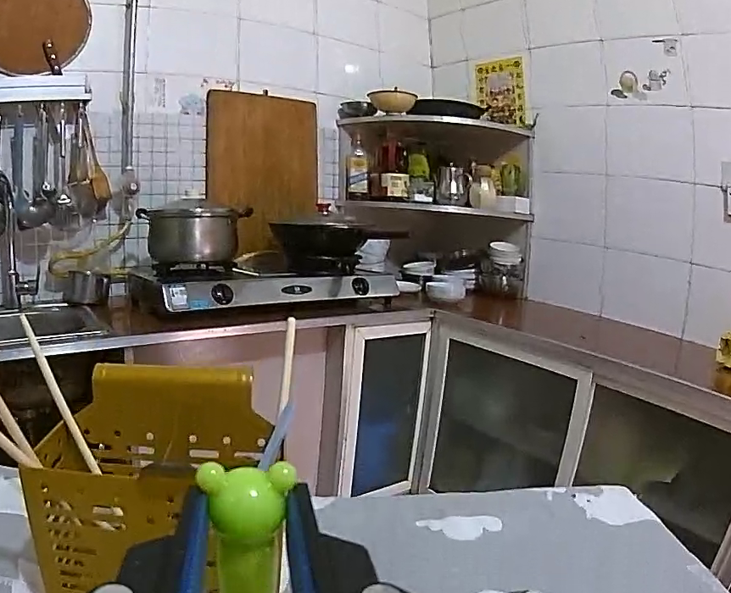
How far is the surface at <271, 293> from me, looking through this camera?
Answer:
51.2 inches
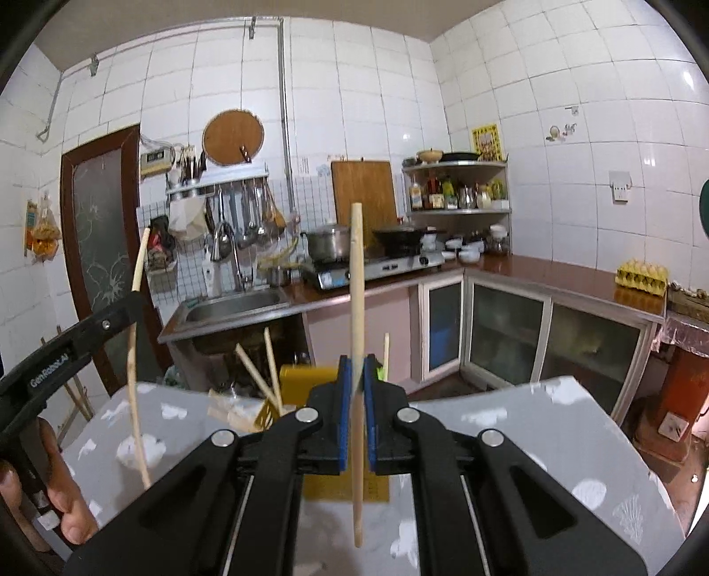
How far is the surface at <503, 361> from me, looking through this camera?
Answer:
51.9 inches
